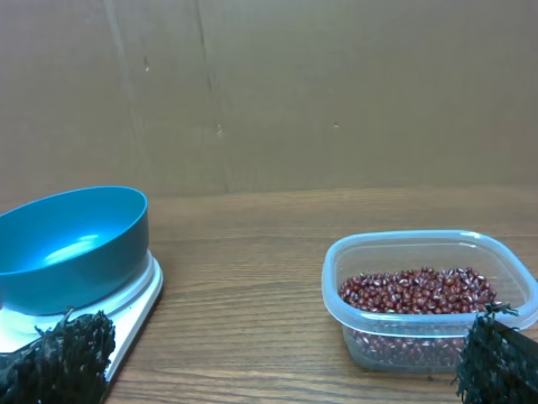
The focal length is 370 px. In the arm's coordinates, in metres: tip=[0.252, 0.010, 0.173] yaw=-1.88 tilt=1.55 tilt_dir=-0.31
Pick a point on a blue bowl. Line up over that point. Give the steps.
Blue bowl: at (55, 247)
Where the gripper would land: below the image
Gap right in the image ~ -0.283 m
Gap up in the image ~ 0.279 m
Image right, in the arm's axes = (cos(yaw), sin(yaw)) = (cos(-1.88), sin(-1.88)) = (-0.304, -0.953)
Image up, in the arm's axes = (-sin(yaw), cos(yaw)) = (0.953, -0.304)
Move = gap right * image right + gap up * image up = -0.283 * (-0.304, -0.953) + 0.279 * (0.953, -0.304) = (0.352, 0.185) m
Goal = tip + move = (0.252, 0.010) + (0.352, 0.185) = (0.604, 0.195) m
Distance to move = sqrt(0.352**2 + 0.185**2) = 0.398 m
Already lined up (within 0.02 m)? 0.398 >= 0.02, so no
